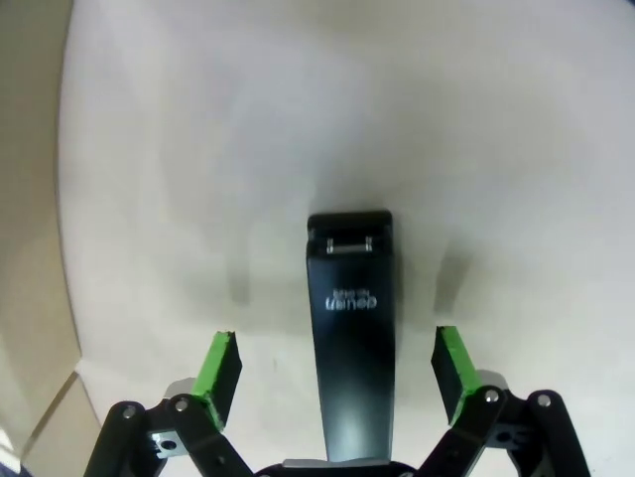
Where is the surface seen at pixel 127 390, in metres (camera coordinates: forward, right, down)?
(0.202, -0.127, 0.097)

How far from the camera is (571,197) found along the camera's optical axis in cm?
12.4

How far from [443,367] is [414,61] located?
0.116 meters

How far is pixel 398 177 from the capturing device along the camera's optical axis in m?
0.129

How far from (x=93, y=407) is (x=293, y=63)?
276 millimetres

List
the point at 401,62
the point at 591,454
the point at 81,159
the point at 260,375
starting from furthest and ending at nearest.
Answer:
the point at 591,454
the point at 260,375
the point at 81,159
the point at 401,62

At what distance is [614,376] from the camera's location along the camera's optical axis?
0.169 m

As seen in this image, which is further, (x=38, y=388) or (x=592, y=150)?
(x=38, y=388)

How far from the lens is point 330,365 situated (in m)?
0.121

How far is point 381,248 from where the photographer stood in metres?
0.112

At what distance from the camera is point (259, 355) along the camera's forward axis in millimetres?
173

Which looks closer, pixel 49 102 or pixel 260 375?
pixel 49 102

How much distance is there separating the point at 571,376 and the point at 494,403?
12.4 cm

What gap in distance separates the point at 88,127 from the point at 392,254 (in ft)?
0.444

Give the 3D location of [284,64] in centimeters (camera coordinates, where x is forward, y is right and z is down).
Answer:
(11.4, -1.2, -6.4)

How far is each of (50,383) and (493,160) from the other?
0.830ft

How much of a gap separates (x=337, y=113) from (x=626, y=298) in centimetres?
18.1

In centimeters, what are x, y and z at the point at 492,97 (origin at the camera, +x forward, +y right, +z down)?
(11.2, 6.4, -5.4)

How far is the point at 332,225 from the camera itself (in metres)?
0.127

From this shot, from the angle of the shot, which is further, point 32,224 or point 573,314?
point 573,314

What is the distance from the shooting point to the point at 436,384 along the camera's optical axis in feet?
0.570

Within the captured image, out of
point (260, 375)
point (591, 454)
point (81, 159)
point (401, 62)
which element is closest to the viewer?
point (401, 62)

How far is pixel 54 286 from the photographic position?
154mm
